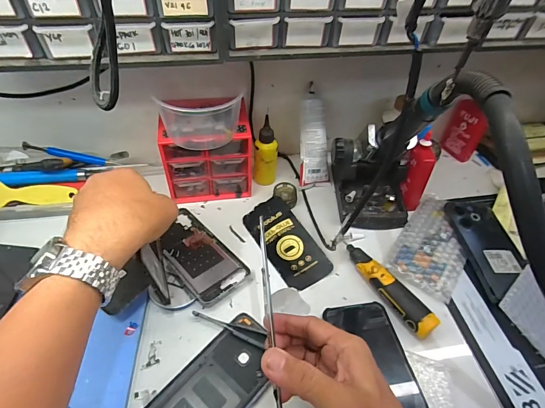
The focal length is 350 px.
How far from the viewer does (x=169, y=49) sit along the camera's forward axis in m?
0.35

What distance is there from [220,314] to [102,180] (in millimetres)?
203

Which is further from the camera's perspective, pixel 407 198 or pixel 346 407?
pixel 407 198

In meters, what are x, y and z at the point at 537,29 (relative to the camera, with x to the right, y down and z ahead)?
(0.317, -0.210, 0.418)

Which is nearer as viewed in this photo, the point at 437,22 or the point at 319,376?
the point at 319,376

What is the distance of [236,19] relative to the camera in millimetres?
343

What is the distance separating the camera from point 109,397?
13.78 inches

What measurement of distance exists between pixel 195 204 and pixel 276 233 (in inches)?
5.35

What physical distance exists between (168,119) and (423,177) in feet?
1.21

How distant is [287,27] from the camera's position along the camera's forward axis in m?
0.36

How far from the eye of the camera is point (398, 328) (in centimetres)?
42.1

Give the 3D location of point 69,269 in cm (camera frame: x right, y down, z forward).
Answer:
(-14.8, 4.8, 25.4)

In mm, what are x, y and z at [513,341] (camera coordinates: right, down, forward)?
(284, 163, 411)

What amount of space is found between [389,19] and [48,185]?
492 mm

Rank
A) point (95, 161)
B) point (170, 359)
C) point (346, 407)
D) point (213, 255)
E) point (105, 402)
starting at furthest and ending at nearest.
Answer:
1. point (95, 161)
2. point (213, 255)
3. point (170, 359)
4. point (105, 402)
5. point (346, 407)

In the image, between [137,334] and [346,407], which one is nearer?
[346,407]

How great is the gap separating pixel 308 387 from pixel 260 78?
16.69 inches

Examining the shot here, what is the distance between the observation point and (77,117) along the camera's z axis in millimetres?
510

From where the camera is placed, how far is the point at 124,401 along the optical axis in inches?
13.83

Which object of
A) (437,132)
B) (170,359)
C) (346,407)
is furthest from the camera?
(437,132)

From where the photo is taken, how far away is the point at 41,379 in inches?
8.78

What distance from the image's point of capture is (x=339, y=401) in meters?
0.23

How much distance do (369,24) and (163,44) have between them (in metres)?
0.22
